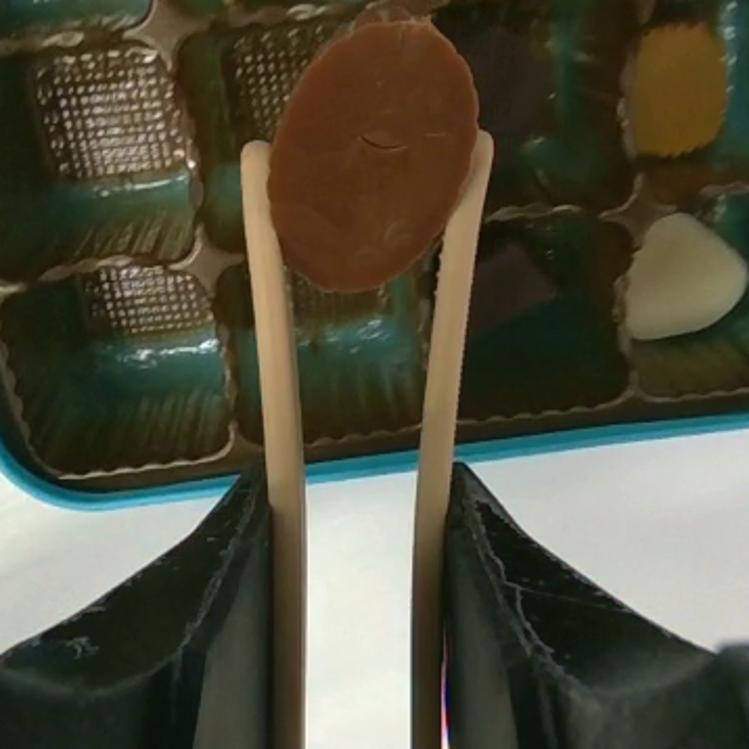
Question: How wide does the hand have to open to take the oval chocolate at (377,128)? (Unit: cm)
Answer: 2.4 cm

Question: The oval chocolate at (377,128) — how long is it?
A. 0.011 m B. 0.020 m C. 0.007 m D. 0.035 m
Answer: D

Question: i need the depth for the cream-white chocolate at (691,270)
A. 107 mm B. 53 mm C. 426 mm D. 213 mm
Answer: D

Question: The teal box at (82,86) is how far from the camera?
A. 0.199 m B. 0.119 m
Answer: A

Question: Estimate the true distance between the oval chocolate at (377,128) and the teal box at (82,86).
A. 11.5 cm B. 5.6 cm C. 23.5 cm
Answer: A

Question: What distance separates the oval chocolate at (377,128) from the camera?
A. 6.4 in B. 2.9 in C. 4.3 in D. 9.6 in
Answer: C

